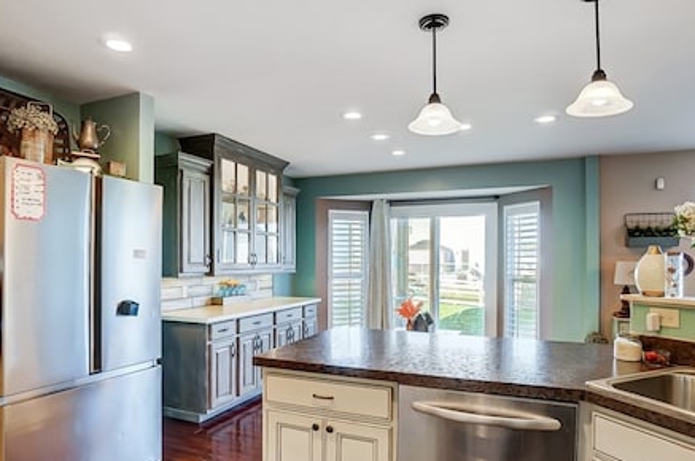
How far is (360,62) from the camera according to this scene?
8.21 feet

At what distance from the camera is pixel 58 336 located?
2256mm

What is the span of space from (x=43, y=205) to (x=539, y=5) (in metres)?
2.49

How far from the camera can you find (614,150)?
436 centimetres

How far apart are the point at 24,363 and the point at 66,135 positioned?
4.68 feet

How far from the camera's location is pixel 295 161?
5.02m

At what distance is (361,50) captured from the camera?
92.4 inches

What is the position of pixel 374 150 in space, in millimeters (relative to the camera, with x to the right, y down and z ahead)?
(280, -795, 4481)

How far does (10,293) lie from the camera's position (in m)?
2.06

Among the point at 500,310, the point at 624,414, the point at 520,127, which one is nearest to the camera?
the point at 624,414

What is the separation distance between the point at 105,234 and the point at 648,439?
2.68 meters

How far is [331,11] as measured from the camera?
2.00 m

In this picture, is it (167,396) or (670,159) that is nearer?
(167,396)

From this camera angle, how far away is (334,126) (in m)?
3.71

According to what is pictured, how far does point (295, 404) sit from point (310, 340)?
48 centimetres

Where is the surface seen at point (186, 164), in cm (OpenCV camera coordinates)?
(-137, -55, 383)

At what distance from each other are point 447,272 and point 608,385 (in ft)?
13.8

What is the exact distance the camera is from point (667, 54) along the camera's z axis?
2.33 m

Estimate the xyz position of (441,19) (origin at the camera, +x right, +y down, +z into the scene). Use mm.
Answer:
(423, -934, 2017)

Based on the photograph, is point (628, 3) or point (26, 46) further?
point (26, 46)

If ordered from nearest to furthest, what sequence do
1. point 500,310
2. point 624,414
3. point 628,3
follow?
point 624,414 < point 628,3 < point 500,310

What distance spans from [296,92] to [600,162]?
3396 mm

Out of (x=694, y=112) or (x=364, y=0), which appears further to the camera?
(x=694, y=112)
